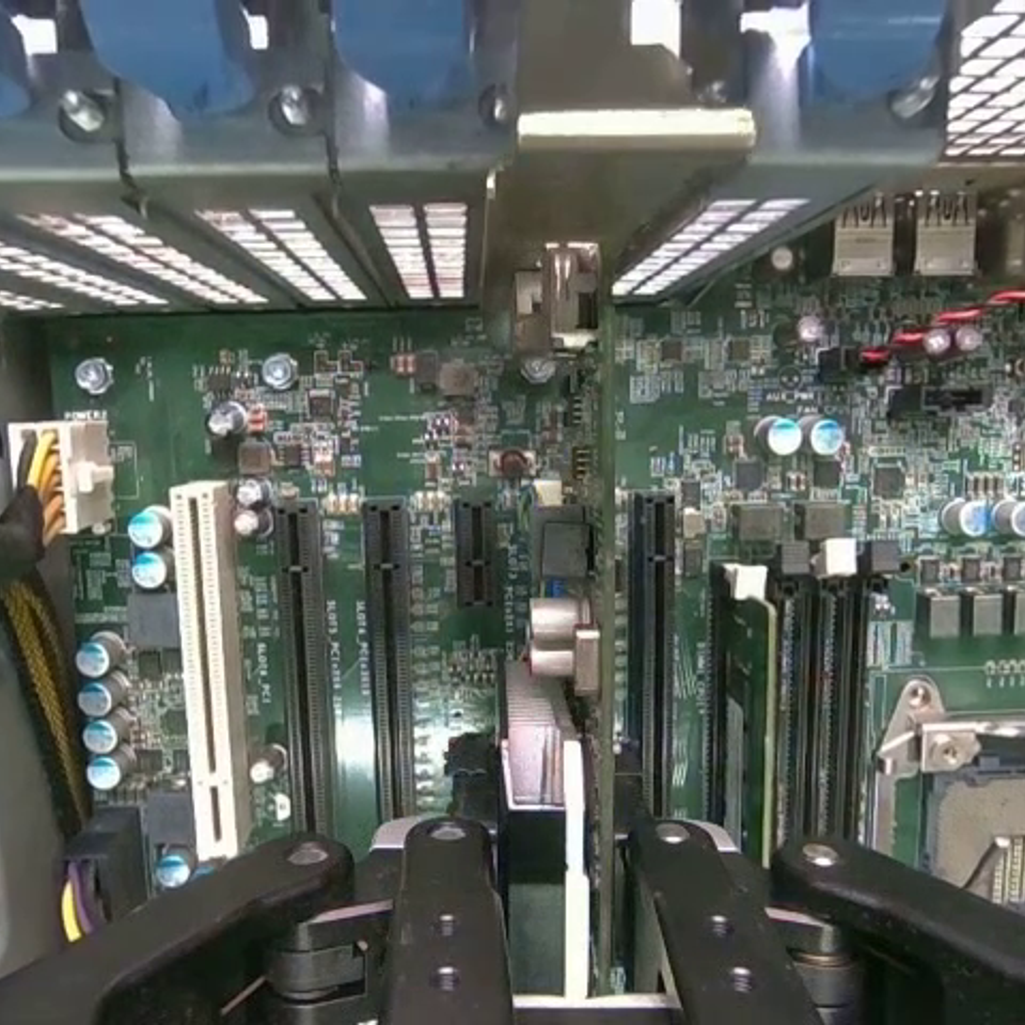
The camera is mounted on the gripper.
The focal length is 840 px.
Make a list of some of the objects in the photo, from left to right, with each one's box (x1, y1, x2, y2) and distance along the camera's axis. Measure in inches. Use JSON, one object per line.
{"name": "white connector slot", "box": [9, 421, 115, 534], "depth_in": 6.9}
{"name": "blue silver capacitor", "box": [75, 630, 128, 679], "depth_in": 7.4}
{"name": "blue silver capacitor", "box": [77, 671, 130, 718], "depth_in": 7.5}
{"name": "blue silver capacitor", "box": [81, 707, 137, 756], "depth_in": 7.5}
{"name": "blue silver capacitor", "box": [85, 745, 137, 792], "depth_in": 7.6}
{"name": "blue silver capacitor", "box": [126, 506, 173, 551], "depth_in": 7.3}
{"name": "blue silver capacitor", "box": [130, 549, 173, 592], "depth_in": 7.3}
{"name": "blue silver capacitor", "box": [154, 848, 196, 888], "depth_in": 7.8}
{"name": "white connector slot", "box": [171, 483, 252, 861], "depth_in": 7.1}
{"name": "black memory slot", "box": [275, 502, 335, 833], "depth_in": 7.4}
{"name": "black memory slot", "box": [363, 498, 414, 822], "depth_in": 7.5}
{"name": "black memory slot", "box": [453, 500, 498, 609], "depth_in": 7.5}
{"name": "black memory slot", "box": [628, 493, 675, 816], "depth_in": 7.4}
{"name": "blue silver capacitor", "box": [754, 416, 803, 457], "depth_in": 7.4}
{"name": "blue silver capacitor", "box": [799, 414, 846, 457], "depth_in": 7.4}
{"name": "black memory slot", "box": [829, 577, 871, 839], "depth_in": 7.8}
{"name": "blue silver capacitor", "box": [940, 498, 991, 538], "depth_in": 7.6}

